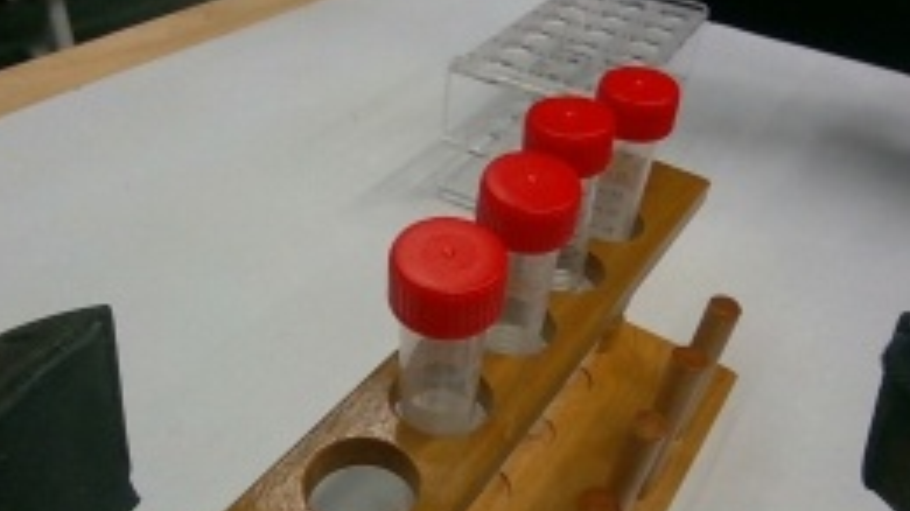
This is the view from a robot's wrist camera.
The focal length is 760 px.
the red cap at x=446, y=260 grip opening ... 2.0 centimetres.
